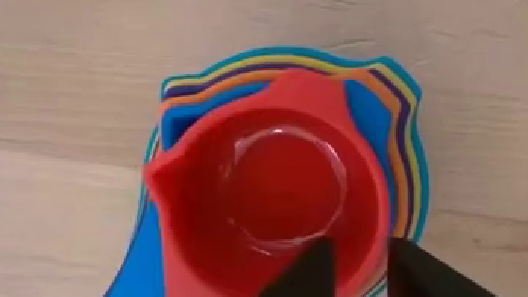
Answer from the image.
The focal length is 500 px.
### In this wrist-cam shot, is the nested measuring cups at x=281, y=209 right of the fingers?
no

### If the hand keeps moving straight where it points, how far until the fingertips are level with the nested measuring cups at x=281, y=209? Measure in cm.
Something like 2.9 cm.

